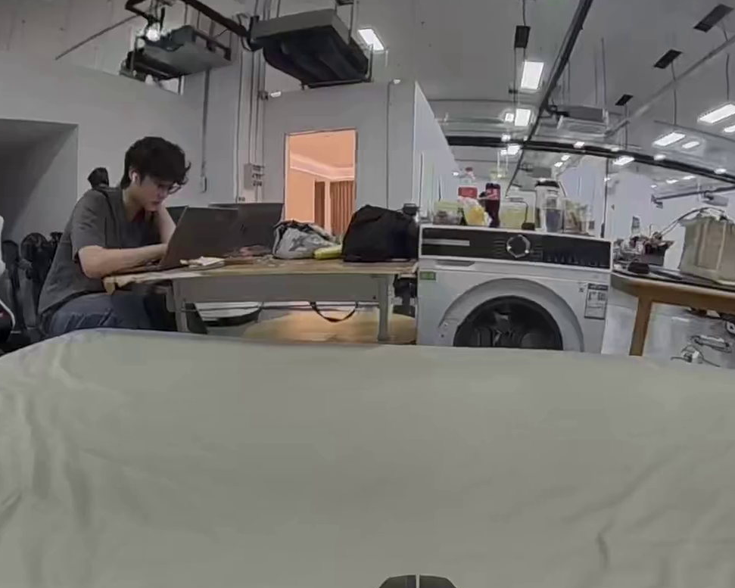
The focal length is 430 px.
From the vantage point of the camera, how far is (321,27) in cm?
465.0

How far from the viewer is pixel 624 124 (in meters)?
7.020

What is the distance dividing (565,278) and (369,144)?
545.7 cm

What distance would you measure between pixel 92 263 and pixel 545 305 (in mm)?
1444

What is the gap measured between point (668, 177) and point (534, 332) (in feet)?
25.314

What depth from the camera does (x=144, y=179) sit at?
1420 millimetres

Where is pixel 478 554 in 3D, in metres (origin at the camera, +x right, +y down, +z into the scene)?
(0.087, 0.205, 0.289)

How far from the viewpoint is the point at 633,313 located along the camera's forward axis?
122.6 cm

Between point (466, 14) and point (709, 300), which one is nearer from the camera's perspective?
point (709, 300)

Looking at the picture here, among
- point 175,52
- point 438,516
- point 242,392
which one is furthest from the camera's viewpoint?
point 175,52

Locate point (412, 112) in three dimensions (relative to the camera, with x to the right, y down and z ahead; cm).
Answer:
(60.0, -269.9, 606.1)

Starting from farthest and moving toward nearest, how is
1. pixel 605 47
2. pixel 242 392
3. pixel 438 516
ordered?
pixel 605 47 → pixel 242 392 → pixel 438 516

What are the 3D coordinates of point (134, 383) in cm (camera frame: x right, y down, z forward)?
(-43.5, 14.3, 71.8)

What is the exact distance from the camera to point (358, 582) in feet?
0.875

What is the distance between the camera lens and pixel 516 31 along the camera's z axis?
662.0cm

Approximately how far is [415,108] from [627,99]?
438.6cm

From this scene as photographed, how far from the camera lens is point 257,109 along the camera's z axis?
6249 mm

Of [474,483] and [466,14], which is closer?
[474,483]

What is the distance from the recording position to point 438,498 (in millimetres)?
374

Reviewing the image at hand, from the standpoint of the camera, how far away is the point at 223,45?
5402 mm

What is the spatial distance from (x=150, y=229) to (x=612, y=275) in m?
1.646

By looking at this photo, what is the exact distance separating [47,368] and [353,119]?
19.736 ft

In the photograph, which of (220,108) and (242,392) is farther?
(220,108)
